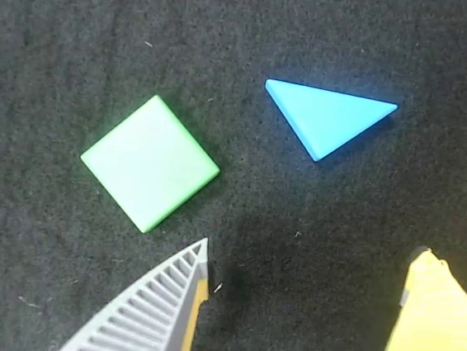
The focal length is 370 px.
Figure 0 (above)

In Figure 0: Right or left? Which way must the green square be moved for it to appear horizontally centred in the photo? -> right
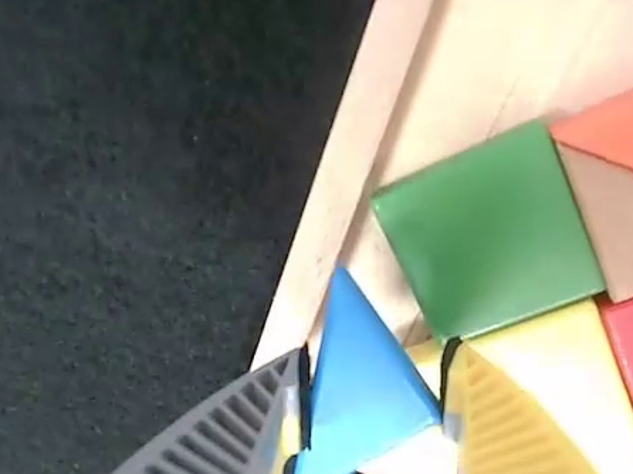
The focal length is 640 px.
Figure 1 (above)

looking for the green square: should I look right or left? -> right
